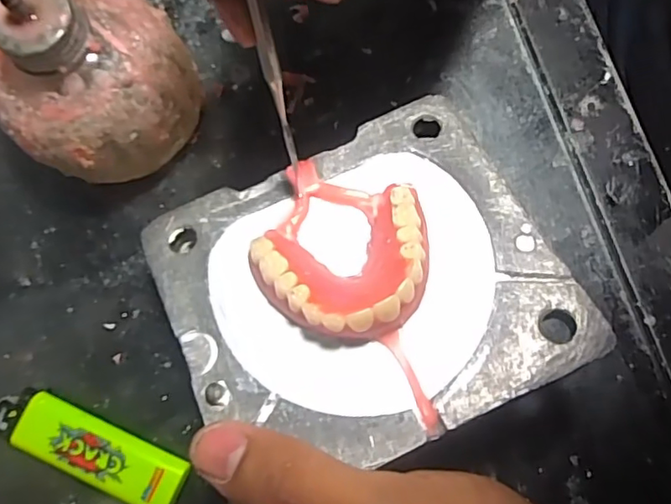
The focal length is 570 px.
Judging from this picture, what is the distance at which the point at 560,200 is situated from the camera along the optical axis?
24.6cm

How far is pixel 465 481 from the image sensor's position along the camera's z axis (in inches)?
6.14

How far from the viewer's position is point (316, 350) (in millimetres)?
186

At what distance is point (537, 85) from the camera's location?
10.16 inches

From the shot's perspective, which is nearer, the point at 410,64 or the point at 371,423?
the point at 371,423

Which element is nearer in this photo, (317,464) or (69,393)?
(317,464)

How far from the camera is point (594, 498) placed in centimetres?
22.0

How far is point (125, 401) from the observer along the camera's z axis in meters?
0.235

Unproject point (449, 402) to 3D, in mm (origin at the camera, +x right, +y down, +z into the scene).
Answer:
(35, 46, 172)

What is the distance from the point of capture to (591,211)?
0.245m

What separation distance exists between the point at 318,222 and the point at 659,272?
0.491ft

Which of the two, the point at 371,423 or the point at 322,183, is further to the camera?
the point at 322,183

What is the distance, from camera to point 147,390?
0.236 meters

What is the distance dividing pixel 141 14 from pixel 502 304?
0.173 meters

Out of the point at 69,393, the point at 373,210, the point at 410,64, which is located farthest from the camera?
the point at 410,64

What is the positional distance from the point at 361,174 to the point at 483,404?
0.307 feet

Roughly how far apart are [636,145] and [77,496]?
279 millimetres

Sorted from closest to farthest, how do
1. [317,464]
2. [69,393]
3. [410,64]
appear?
1. [317,464]
2. [69,393]
3. [410,64]

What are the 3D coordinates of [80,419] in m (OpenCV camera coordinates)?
(-0.100, 0.066, 0.227)

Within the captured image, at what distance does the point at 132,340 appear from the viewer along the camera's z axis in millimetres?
241

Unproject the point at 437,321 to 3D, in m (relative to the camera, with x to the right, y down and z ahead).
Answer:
(0.034, 0.023, 0.185)

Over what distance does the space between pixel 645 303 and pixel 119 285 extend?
225 millimetres

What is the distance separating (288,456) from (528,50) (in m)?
0.211
